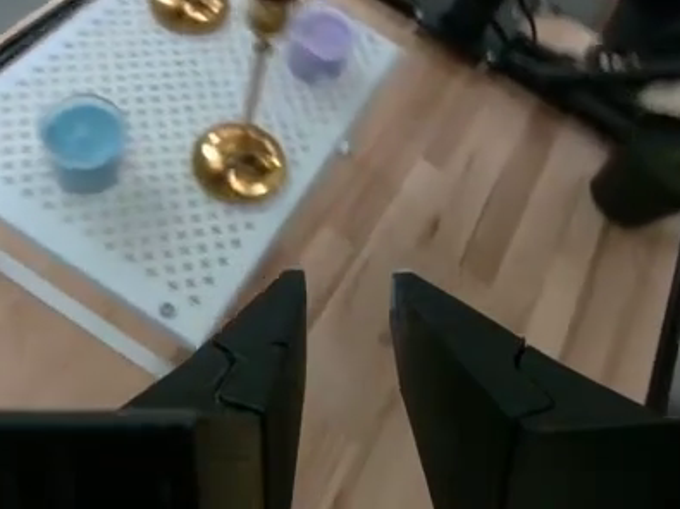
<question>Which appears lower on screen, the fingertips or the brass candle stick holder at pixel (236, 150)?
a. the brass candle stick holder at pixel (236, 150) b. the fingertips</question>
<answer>b. the fingertips</answer>
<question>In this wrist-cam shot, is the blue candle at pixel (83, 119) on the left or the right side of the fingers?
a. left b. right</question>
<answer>a. left</answer>
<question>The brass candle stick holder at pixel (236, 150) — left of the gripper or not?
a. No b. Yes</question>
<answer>b. Yes</answer>
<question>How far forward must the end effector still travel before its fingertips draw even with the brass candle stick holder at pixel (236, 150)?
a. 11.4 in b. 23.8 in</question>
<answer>a. 11.4 in</answer>
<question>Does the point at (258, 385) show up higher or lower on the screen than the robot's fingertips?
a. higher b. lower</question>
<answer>b. lower</answer>
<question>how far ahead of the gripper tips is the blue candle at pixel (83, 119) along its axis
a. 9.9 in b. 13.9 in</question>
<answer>a. 9.9 in</answer>
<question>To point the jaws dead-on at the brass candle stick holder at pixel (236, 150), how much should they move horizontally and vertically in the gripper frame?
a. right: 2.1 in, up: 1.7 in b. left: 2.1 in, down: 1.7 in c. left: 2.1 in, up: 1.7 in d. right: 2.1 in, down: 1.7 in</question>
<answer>b. left: 2.1 in, down: 1.7 in</answer>
